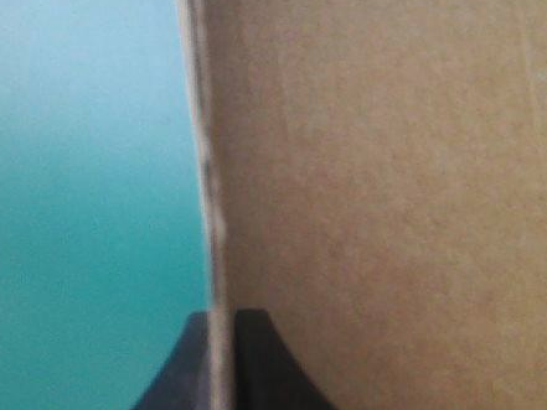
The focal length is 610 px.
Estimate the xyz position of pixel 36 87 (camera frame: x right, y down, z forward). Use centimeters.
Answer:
(-13.3, -6.7, 33.6)

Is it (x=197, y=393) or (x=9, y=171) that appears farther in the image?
(x=9, y=171)

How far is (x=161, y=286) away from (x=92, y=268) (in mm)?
45

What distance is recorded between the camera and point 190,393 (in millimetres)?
86

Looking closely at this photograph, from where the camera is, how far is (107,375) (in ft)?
1.001

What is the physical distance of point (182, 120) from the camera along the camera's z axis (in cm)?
29.3

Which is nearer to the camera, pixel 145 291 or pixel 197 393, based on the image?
pixel 197 393

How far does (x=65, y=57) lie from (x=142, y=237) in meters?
0.112

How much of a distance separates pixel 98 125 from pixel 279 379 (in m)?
0.253

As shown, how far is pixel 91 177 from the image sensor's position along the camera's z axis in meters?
0.317

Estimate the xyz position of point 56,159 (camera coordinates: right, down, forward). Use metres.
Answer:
(-0.119, -0.025, 0.327)

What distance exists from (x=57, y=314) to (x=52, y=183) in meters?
0.071

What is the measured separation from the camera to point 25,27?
1.126 ft

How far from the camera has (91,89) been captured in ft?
1.047

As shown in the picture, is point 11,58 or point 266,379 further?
point 11,58

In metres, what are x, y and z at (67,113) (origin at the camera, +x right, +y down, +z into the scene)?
(-0.112, -0.050, 0.325)

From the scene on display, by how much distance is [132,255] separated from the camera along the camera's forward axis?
0.303 m

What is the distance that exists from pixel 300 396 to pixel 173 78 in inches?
9.27

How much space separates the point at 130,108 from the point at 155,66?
0.025m

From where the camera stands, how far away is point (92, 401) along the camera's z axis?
30.8 centimetres

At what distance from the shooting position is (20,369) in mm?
331
